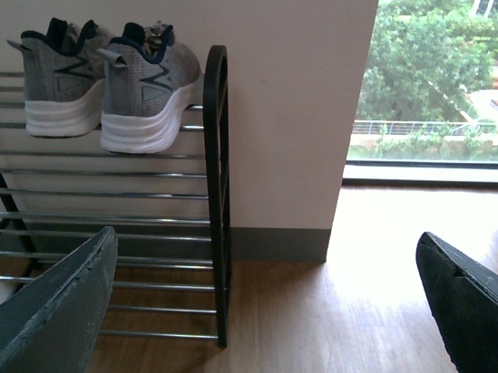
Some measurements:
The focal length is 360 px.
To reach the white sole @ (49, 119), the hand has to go left.
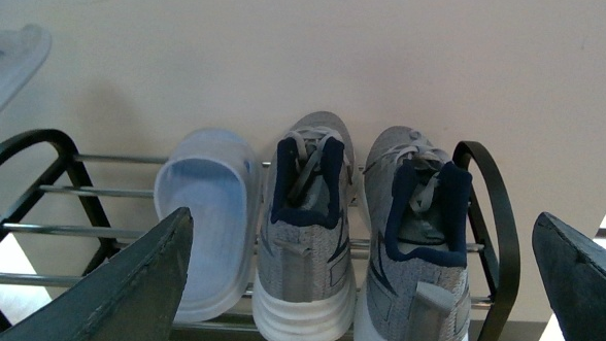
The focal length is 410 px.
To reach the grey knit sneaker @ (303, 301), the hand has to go left.
